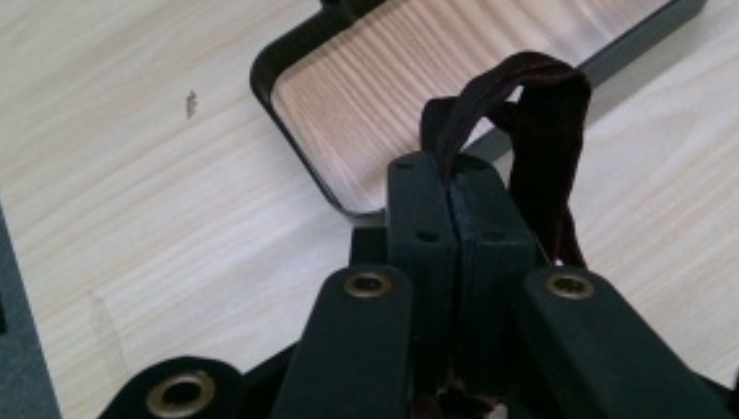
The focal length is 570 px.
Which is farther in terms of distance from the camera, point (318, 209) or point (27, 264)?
point (27, 264)

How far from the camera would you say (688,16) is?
240mm

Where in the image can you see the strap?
(537, 110)

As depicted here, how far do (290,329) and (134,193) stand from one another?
10.9 cm

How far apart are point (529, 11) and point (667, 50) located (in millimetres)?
64

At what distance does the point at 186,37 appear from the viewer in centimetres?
30.9

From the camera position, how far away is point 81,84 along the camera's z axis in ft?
1.034

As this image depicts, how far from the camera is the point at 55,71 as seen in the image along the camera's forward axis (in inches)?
12.71

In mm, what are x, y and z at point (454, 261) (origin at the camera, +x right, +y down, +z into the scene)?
(13, 8, 84)

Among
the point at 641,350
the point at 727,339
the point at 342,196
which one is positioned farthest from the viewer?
the point at 342,196

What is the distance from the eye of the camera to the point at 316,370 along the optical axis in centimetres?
6.1

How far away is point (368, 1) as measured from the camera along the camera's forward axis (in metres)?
0.269

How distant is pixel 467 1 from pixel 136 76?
0.179 metres

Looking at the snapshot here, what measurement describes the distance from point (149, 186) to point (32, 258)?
0.068 metres

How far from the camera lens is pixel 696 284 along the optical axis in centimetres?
21.1

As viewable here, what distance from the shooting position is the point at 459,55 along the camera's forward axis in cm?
25.7

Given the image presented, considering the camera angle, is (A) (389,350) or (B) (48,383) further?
(B) (48,383)

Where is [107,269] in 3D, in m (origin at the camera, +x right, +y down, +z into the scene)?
(-0.123, 0.028, 0.273)
